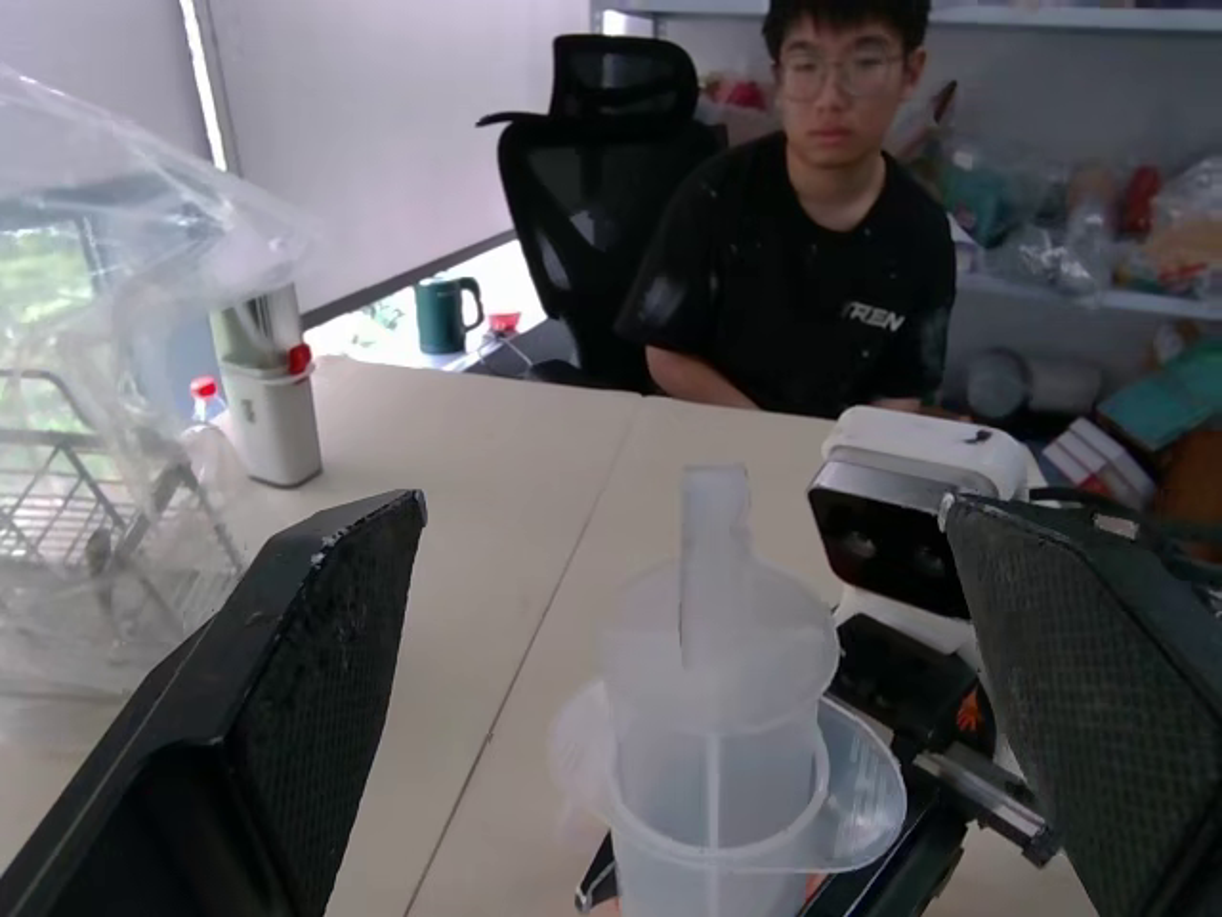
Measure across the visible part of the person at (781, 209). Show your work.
Real size ≈ 38.9 cm
Edge pixels: (667, 209), (944, 209)
Size in the image = 944 − 667 = 277 px
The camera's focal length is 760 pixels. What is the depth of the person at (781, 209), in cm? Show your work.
Distance = focal length × real size ÷ size in the image = 760 × 38.9 ÷ 277 = 106.7 cm
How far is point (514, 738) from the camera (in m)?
0.402
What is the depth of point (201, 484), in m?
0.372
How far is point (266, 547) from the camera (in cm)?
7.8
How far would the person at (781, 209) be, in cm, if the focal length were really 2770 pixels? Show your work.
Distance = focal length × real size ÷ size in the image = 2770 × 38.9 ÷ 277 = 389.0 cm
